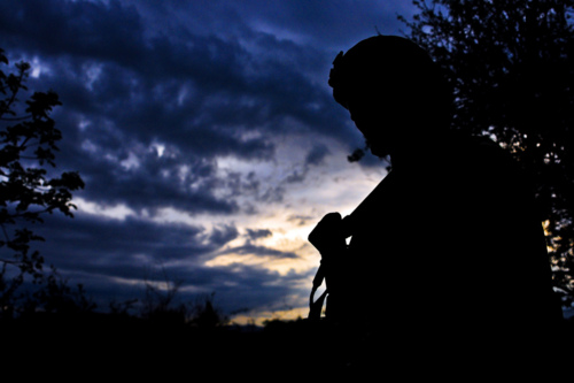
[INFO] distance between the spot at pixel 521,216 and the silhouetted soldier located at 431,217: 17 cm
[INFO] distance between the spot at pixel 519,267 and the spot at pixel 405,96: 50 cm
[INFO] depth of the silhouetted soldier: 95 cm
[INFO] depth reading for the spot at pixel 405,96: 112 cm
